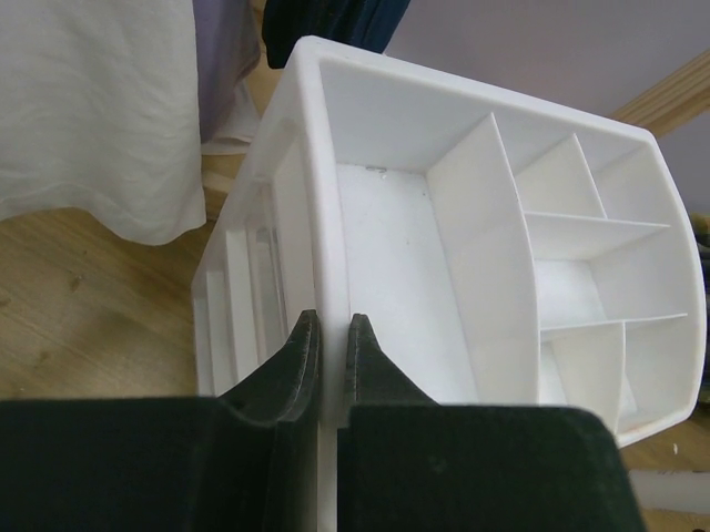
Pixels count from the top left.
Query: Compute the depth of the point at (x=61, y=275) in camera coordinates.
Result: 12.8 in
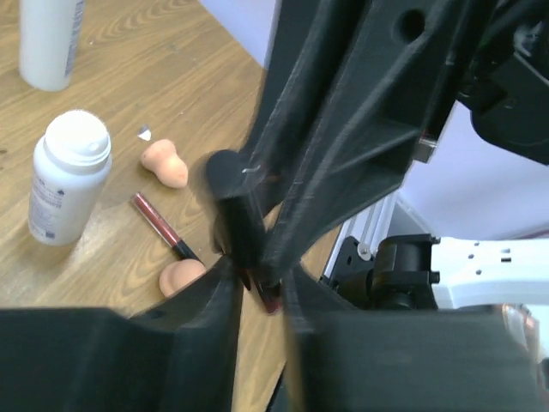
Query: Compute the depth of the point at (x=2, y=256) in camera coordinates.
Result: 10.5 in
